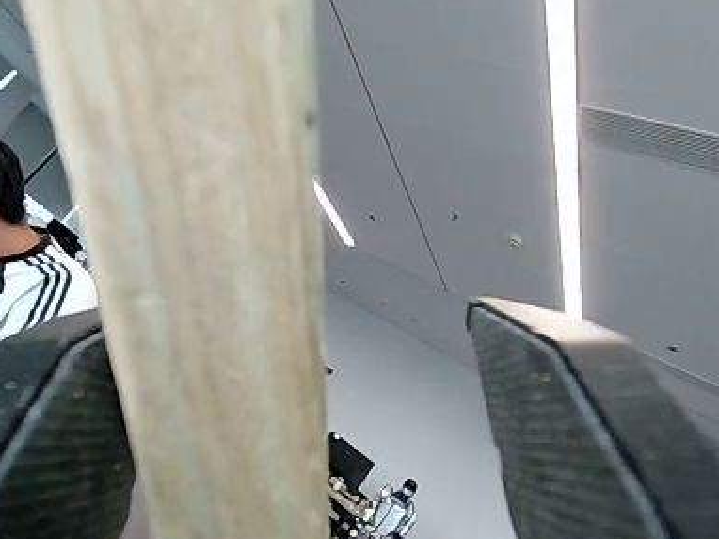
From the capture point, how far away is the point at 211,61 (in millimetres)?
63

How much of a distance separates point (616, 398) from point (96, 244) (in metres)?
0.06

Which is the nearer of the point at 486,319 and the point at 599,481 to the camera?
the point at 599,481

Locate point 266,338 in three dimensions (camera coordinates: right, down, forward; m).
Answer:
(-0.012, 0.009, 0.072)

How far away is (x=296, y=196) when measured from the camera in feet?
0.23

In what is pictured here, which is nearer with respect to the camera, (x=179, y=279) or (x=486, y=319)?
(x=179, y=279)

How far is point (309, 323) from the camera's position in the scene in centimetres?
7.3

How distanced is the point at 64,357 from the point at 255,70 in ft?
0.14

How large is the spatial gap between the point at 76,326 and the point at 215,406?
22mm

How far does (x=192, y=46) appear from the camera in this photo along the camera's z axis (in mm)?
63

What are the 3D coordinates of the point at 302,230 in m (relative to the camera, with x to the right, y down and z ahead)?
(-0.007, -0.005, 0.071)

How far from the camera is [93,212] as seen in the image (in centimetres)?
6.3

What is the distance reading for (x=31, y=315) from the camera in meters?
0.99

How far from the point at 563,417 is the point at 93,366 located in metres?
0.06

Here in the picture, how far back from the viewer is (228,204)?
0.220ft

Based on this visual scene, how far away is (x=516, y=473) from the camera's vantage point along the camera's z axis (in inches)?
3.16

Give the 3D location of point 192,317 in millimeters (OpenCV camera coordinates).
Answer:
(-21, 6, 69)

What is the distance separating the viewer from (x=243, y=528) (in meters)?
0.08

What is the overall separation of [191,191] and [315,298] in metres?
0.02

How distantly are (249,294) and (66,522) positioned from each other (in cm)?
3.4
